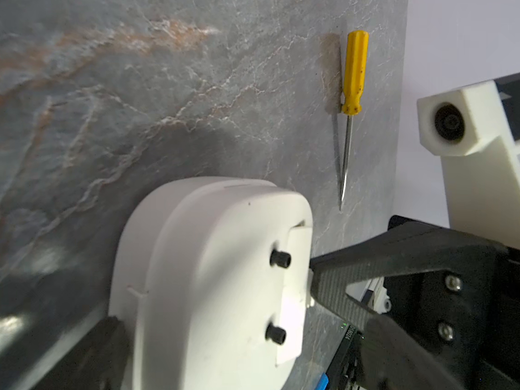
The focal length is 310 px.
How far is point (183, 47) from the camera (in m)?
0.126
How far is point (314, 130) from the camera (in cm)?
24.4
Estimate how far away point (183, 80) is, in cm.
12.9
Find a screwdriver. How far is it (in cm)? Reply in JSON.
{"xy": [357, 40], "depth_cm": 26.3}
